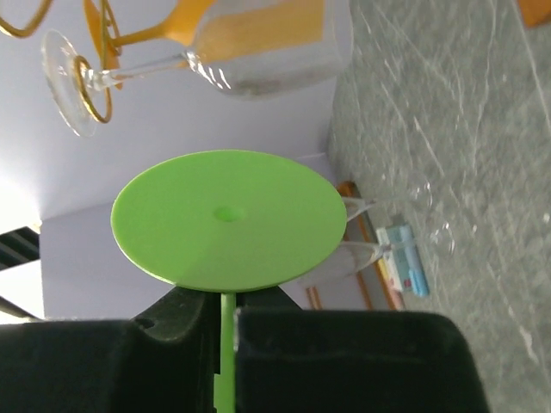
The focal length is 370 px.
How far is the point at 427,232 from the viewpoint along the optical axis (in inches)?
22.76

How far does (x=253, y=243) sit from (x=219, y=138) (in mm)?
868

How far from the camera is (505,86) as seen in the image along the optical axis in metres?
0.353

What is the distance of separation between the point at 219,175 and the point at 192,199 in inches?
0.61

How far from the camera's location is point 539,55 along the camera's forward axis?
31.1 centimetres

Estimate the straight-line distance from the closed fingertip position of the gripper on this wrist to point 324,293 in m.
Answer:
0.851

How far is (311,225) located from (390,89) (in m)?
0.538

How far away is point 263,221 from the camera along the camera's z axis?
11.2cm

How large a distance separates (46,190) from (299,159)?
711 mm

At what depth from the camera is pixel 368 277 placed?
935 mm

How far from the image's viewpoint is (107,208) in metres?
1.073

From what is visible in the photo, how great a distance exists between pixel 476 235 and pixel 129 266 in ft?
2.834

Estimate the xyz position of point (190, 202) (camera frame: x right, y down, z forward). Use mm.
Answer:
(-27, -1, 116)

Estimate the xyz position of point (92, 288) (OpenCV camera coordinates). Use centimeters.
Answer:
(-50.5, 22.7, 99.5)

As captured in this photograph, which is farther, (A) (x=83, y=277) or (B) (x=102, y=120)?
(A) (x=83, y=277)

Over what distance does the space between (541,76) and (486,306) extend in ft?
0.918

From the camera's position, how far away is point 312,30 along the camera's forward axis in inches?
8.86

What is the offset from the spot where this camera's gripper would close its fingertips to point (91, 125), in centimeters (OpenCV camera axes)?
(-11.0, -7.3, 9.7)

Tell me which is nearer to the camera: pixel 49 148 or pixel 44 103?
pixel 44 103

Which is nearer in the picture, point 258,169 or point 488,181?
point 258,169

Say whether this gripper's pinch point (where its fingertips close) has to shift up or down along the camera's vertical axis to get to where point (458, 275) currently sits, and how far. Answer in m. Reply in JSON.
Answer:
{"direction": "down", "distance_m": 0.075}

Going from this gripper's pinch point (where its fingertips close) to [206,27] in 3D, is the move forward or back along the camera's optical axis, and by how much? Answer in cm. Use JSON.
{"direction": "forward", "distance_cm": 7.6}

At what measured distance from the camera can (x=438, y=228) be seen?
1.782 feet

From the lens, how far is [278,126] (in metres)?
0.957

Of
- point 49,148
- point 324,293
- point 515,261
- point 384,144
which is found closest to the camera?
point 515,261

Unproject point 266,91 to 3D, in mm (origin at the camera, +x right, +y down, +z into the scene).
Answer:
(-6, -77, 249)

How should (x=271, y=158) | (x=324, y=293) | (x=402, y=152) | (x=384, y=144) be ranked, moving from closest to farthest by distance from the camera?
(x=271, y=158) → (x=402, y=152) → (x=384, y=144) → (x=324, y=293)
